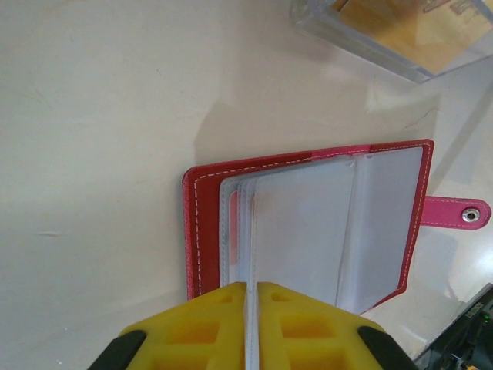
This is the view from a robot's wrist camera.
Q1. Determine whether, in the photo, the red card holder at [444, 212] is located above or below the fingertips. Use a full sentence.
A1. In the photo, the red card holder at [444, 212] is above the fingertips.

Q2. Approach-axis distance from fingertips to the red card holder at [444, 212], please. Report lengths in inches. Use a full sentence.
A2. The red card holder at [444, 212] lies ahead of the gripper tips, along the gripper axis, by 4.3 inches.

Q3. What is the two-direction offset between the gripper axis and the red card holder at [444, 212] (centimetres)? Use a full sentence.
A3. To center the red card holder at [444, 212] on the tool axis, the gripper moves 13.2 centimetres to the right and 3.4 centimetres down.

